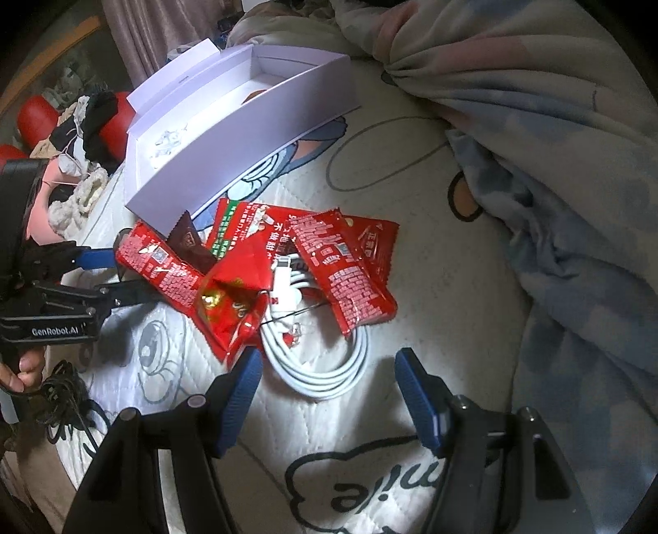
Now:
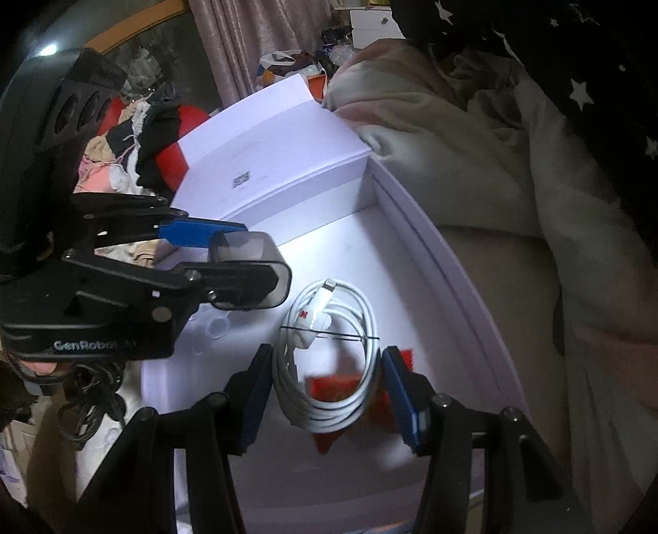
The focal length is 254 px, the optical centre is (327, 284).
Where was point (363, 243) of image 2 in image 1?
[257, 85]
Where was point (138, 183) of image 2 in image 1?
[86, 157]
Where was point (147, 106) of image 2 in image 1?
[87, 98]
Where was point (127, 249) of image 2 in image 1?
[82, 212]
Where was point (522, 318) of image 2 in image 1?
[357, 79]
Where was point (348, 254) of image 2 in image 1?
[249, 90]
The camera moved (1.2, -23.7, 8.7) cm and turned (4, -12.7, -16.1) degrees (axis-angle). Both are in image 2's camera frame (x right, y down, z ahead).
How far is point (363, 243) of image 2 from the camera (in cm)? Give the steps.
Match in image 1: (257, 85)
Lens distortion: too large to triangulate
Depth by eye ≈ 20.5 cm
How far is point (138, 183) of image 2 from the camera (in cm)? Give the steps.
Match in image 1: (86, 157)
Lens distortion: too large to triangulate
Depth by eye ≈ 46.9 cm
